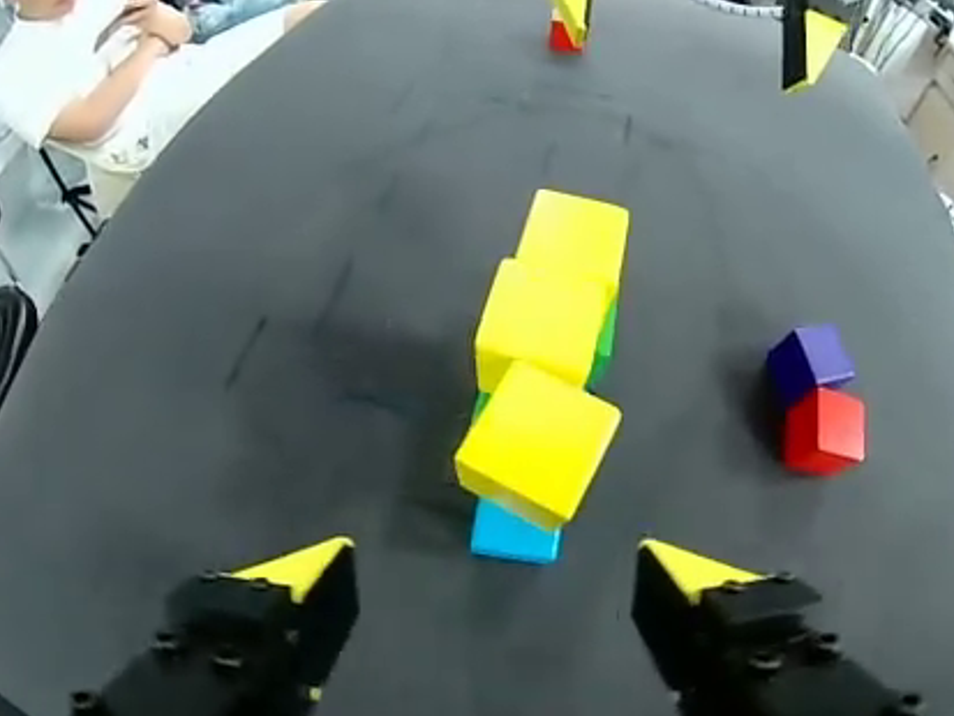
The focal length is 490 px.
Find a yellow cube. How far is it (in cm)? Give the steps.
Pixel: (530, 458)
Edges: (481, 418), (595, 475)
Apparent span = √((595 - 481)² + (475 - 418)²) = 127 px
Physical span ≈ 3.0 cm
Depth = focal length × physical span / apparent span = 490 × 3.0 / 127 = 11.6 cm
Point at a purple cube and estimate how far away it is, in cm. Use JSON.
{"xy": [807, 361], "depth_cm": 19.3}
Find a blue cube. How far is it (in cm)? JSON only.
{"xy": [500, 534], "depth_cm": 15.9}
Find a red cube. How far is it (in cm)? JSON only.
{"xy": [828, 419], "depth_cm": 18.0}
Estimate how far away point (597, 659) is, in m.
0.165
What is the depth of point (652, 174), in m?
0.283
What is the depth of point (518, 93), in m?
0.318
